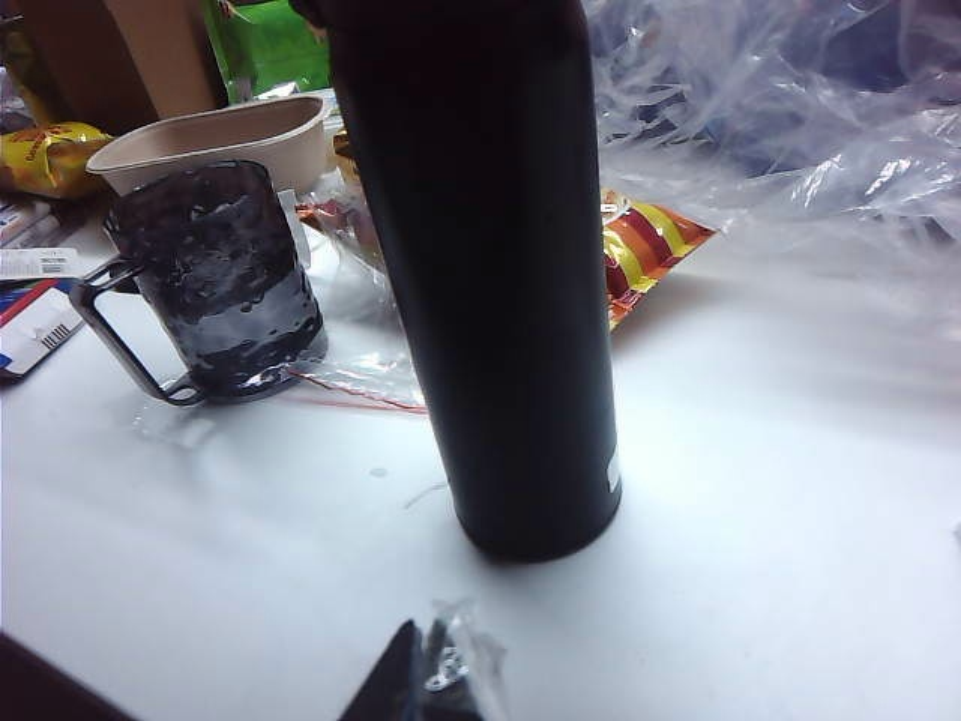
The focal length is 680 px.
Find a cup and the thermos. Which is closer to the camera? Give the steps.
Cup: pixel (218, 287), depth ≈ 30.9 cm
Thermos: pixel (488, 271), depth ≈ 17.2 cm
Comparison: 17.2 < 30.9
Answer: thermos
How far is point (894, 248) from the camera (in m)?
0.351
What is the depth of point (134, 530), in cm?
28.7
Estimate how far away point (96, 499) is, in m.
0.307
